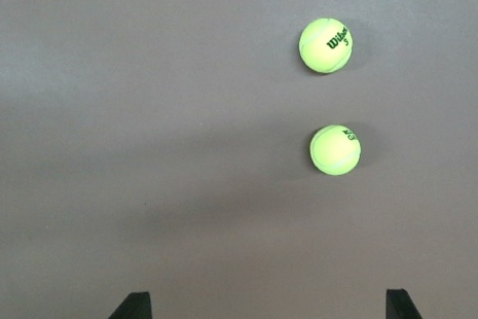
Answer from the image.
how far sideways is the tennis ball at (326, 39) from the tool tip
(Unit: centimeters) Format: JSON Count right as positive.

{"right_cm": 5.1}

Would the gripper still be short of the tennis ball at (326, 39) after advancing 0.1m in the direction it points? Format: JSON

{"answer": true}

